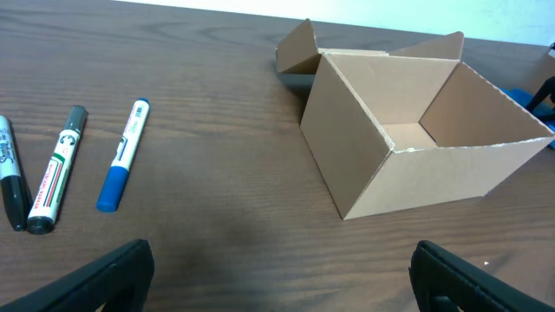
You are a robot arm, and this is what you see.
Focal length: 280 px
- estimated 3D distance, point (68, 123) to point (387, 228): 0.324 meters.
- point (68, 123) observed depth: 0.268 meters.
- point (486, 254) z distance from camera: 0.273 meters.
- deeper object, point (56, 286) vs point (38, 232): Point (38, 232).
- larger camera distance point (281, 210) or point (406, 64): Point (406, 64).
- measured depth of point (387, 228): 0.272 meters.
